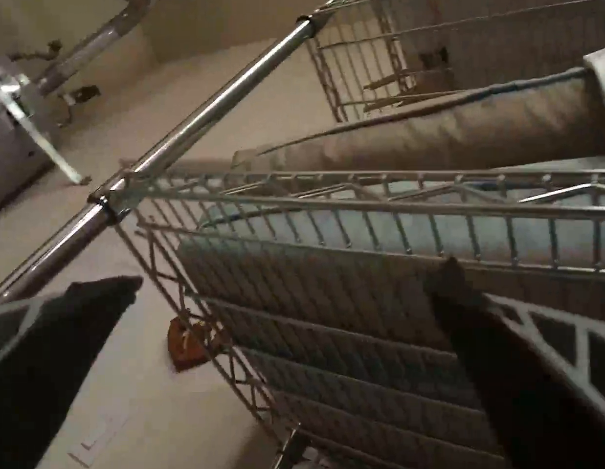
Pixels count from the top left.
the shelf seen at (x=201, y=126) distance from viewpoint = 461 mm
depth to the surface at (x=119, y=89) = 2775 mm
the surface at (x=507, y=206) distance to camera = 211 mm
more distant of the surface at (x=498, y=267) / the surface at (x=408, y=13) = the surface at (x=408, y=13)
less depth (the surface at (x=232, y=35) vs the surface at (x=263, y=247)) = the surface at (x=263, y=247)
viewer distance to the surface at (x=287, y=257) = 355 mm
